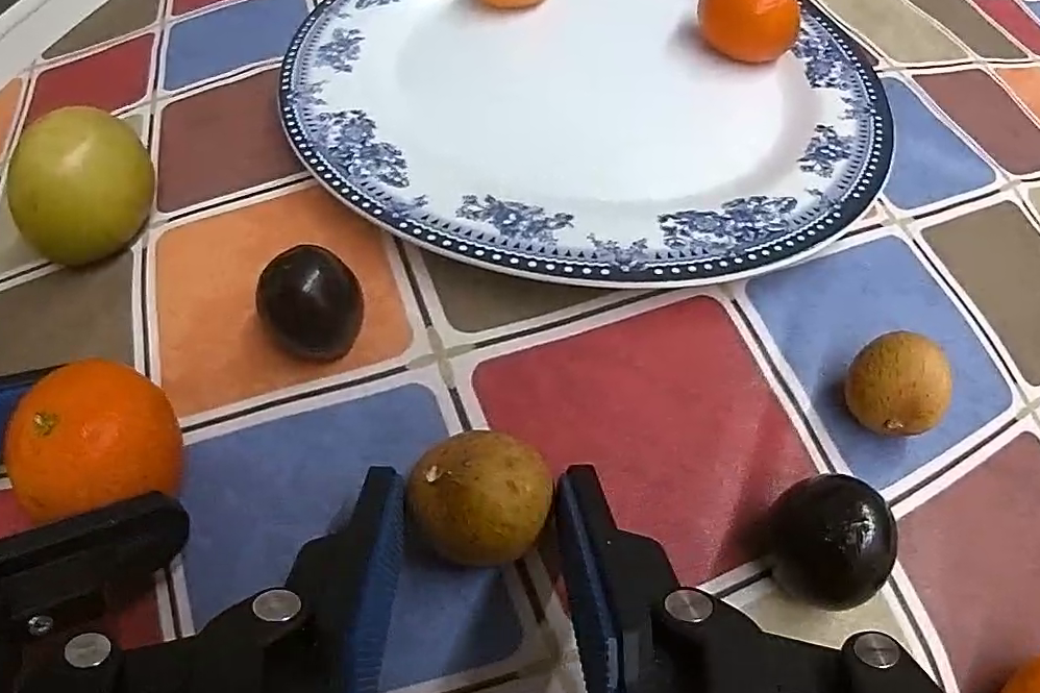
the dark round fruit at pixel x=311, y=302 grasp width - 2.8 centimeters
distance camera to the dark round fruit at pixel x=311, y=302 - 14.2 centimeters
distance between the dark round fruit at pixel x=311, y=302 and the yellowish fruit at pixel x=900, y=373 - 13.5 centimeters
